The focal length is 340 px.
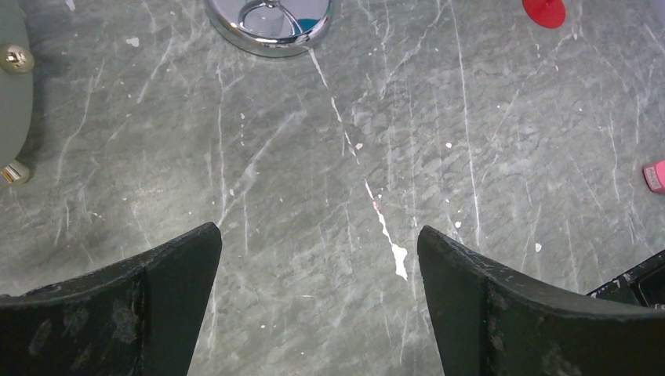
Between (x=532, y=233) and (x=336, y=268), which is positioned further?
(x=532, y=233)

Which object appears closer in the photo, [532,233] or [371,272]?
[371,272]

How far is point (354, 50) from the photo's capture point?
0.405 m

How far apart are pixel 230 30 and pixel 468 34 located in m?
0.309

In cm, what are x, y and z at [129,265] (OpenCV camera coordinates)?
(-5.7, 2.1, 9.4)

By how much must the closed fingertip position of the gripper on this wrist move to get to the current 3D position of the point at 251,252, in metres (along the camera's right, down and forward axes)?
(-0.071, 0.042, 0.175)

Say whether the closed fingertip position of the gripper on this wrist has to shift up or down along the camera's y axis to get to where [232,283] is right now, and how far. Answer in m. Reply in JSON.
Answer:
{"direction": "down", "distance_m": 0.070}

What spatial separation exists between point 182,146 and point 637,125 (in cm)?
60.9

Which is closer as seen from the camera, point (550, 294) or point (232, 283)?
point (550, 294)

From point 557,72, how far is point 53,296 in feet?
1.909

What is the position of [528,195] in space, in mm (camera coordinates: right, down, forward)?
(241, 6, 411)

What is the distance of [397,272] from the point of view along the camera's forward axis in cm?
35.1

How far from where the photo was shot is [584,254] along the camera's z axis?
1.340 ft

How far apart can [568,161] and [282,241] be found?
0.381 m

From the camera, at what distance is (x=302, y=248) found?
33.6 centimetres

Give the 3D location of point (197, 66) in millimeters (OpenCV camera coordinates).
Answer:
(-142, -131, 356)

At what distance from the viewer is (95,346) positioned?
0.071 m

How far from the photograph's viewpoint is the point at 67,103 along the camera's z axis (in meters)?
0.319

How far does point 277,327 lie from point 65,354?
0.268 meters

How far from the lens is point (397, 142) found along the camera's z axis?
388 mm

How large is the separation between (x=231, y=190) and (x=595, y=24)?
0.594 metres

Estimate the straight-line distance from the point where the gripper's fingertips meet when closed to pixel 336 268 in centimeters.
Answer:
19.9

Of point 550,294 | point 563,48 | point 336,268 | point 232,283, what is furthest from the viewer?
point 563,48

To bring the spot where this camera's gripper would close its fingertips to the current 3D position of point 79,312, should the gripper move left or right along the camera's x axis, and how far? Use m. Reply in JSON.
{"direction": "left", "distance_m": 0.044}

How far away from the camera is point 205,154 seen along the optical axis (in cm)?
33.6

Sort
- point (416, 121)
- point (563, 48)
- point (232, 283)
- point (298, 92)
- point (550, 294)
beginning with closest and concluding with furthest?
point (550, 294)
point (232, 283)
point (298, 92)
point (416, 121)
point (563, 48)

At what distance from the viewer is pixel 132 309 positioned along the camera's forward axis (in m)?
0.083
